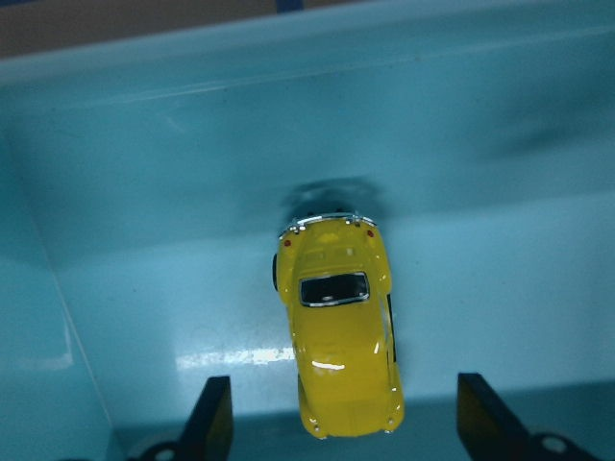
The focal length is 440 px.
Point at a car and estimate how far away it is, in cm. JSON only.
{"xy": [332, 273], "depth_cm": 16.4}
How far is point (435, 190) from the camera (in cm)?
18.2
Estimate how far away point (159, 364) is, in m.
0.218
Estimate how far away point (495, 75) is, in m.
0.164
